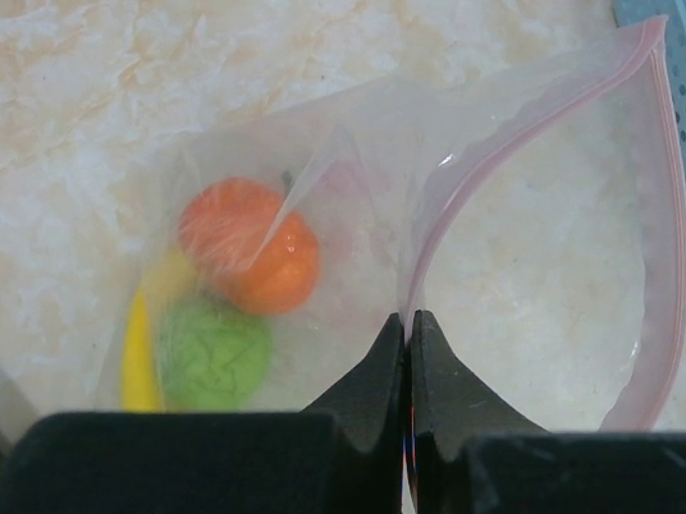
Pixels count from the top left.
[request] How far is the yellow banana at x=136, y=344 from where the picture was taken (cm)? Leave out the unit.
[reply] 38.0
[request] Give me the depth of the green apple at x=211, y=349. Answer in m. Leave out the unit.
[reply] 0.365
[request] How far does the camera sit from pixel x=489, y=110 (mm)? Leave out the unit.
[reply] 417
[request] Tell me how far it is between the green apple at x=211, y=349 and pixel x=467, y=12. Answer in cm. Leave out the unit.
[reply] 32.3
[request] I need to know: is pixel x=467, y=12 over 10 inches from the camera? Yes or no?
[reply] yes
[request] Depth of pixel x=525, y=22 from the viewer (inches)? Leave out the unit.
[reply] 17.1
